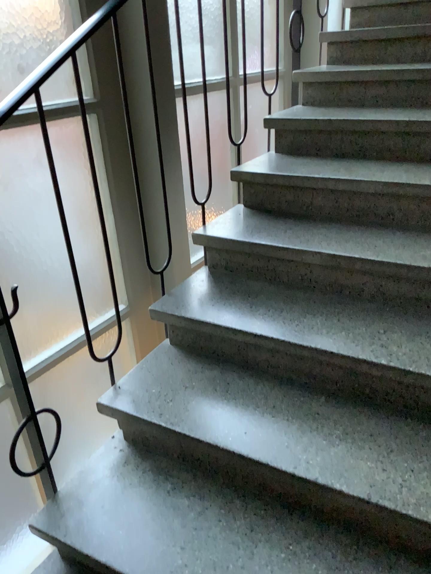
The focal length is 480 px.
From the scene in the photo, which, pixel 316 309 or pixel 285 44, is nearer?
pixel 316 309

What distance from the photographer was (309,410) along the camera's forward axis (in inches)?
52.6

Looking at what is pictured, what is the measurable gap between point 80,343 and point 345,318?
1038 millimetres

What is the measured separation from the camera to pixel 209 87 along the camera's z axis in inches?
84.5

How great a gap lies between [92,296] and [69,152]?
1.90 feet

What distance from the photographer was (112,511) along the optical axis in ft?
4.10

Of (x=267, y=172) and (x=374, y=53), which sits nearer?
(x=267, y=172)

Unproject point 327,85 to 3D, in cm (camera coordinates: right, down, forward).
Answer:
(54, -93, 226)

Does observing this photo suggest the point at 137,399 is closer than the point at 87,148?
No

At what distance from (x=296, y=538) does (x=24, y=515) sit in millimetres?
1339

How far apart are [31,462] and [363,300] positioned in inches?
45.9

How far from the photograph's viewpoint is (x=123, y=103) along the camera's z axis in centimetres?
183

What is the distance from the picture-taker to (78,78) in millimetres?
1193

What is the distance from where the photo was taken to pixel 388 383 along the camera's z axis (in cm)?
129

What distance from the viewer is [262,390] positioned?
1.43 m

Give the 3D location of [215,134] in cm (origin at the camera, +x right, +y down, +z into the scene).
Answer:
(1, -77, 250)

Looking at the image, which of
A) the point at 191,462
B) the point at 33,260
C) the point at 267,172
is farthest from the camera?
the point at 267,172

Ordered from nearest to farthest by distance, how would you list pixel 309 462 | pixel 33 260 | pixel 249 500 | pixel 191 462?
pixel 309 462 < pixel 249 500 < pixel 191 462 < pixel 33 260

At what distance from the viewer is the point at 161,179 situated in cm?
163

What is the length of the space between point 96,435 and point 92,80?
1.46m

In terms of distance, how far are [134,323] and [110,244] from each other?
472mm

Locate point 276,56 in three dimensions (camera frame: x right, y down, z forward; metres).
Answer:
(0.30, -1.10, 2.32)

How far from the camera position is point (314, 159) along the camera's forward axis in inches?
80.4
